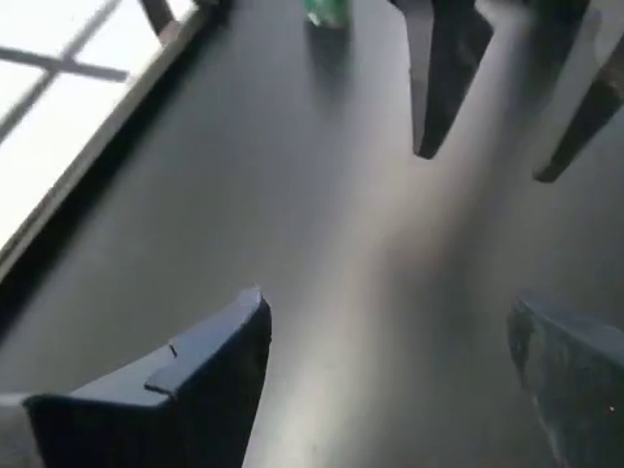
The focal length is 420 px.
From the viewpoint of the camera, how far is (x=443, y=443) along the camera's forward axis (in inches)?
9.52

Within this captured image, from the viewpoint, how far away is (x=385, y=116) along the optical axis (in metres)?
0.367

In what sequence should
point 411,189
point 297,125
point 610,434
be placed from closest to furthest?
1. point 610,434
2. point 411,189
3. point 297,125

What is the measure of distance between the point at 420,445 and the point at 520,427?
0.061 metres

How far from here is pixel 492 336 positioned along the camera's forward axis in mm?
267

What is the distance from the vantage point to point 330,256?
310mm

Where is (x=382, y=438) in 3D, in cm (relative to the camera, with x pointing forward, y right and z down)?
(24.8, 4.3, 12.3)

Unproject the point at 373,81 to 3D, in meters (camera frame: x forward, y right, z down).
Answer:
(0.390, 0.058, -0.143)

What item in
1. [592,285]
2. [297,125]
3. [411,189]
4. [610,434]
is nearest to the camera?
[610,434]

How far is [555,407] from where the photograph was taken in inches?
3.16

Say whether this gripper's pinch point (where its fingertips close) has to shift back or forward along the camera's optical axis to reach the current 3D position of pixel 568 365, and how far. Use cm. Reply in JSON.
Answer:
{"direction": "back", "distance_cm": 3.2}

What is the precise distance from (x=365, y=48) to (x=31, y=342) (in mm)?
374

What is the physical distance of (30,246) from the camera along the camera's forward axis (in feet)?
1.151

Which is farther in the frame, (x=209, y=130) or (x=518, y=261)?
(x=209, y=130)

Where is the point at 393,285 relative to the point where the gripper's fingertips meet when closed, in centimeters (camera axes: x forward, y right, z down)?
(18.5, 3.8, 1.6)

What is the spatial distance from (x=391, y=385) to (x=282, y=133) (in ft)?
0.749

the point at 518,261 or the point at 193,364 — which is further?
the point at 518,261

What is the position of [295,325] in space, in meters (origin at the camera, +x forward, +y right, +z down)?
(0.290, -0.010, 0.063)

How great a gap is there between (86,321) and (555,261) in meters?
0.337

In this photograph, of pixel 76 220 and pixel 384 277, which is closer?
pixel 384 277

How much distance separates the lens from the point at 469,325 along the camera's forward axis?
272 millimetres

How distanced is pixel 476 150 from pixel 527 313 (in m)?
0.278

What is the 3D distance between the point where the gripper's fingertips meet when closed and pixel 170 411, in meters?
0.063

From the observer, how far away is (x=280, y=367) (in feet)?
0.911

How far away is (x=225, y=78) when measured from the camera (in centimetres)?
41.6

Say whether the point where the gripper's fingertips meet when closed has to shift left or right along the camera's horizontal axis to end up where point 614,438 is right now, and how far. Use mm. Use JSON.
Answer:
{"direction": "right", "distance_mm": 30}

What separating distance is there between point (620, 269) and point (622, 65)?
0.215 metres
